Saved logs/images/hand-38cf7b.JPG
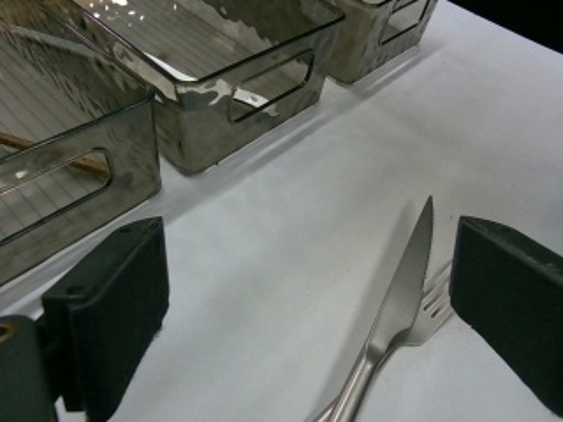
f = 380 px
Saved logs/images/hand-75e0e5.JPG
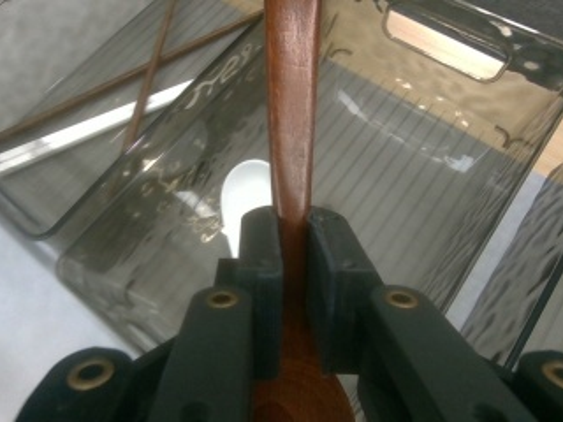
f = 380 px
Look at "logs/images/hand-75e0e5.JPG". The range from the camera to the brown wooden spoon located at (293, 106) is 8.3cm.
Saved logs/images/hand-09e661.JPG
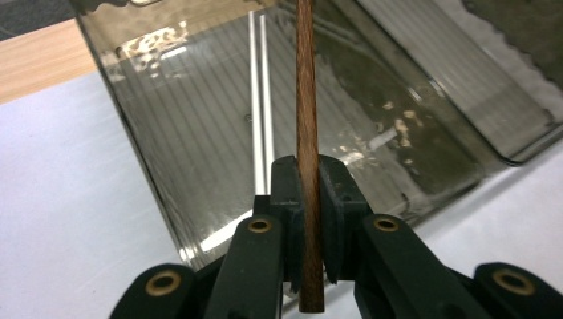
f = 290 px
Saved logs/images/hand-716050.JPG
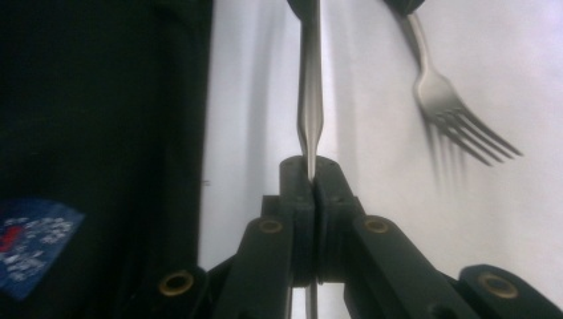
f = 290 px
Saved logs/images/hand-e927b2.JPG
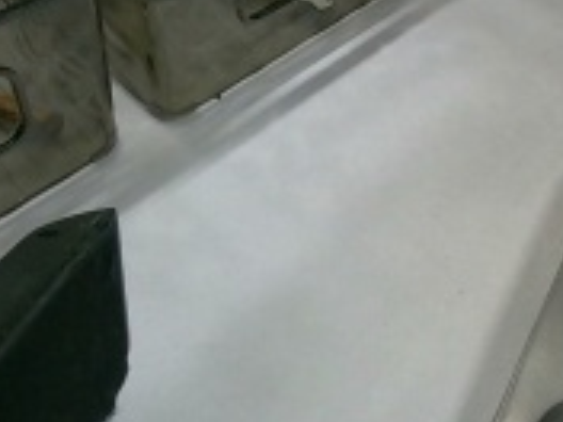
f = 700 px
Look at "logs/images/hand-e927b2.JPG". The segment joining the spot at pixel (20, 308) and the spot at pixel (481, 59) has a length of 26.6cm.
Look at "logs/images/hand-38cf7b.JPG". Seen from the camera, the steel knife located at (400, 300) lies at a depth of 21.7cm.
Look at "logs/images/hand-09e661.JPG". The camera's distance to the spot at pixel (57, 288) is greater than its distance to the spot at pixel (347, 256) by 10.8cm.
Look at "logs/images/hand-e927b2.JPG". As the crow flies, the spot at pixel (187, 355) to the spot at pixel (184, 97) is 9.8cm.
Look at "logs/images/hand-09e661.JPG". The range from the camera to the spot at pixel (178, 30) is 27.2cm.
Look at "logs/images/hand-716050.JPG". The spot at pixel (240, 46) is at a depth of 16.2cm.
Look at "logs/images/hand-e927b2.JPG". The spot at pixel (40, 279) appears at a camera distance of 8.1cm.
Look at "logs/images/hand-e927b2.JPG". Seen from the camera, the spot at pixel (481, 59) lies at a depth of 30.2cm.
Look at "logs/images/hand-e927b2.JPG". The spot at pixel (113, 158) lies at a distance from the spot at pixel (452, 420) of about 14.6cm.
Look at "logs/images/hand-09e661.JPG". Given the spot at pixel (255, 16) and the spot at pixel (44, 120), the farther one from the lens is the spot at pixel (255, 16).
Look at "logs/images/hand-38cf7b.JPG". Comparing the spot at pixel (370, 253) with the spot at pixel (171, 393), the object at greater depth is the spot at pixel (370, 253).
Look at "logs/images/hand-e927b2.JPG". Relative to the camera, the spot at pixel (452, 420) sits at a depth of 20.8cm.
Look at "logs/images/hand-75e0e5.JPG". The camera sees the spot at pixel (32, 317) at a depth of 23.7cm.
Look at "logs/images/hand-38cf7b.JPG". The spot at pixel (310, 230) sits 25.4cm from the camera.
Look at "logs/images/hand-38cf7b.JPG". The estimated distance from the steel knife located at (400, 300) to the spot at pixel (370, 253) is 4.1cm.
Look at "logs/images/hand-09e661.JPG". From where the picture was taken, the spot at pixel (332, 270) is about 8.0cm away.
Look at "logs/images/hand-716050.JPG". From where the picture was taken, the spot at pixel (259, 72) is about 16.0cm away.
